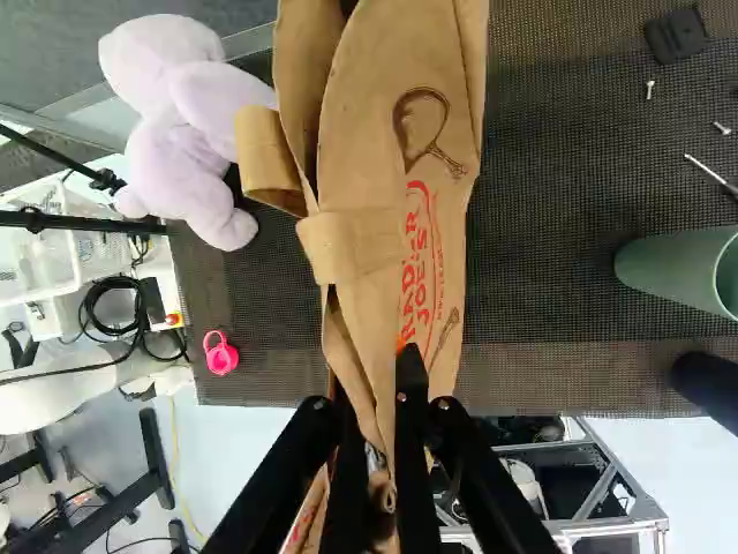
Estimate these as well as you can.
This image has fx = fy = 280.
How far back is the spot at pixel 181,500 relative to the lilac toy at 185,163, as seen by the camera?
about 1170 millimeters
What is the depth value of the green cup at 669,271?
about 283 millimeters
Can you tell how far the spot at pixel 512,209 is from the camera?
about 414 millimeters
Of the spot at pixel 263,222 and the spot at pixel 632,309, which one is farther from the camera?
the spot at pixel 263,222
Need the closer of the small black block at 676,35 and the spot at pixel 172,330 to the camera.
the small black block at 676,35
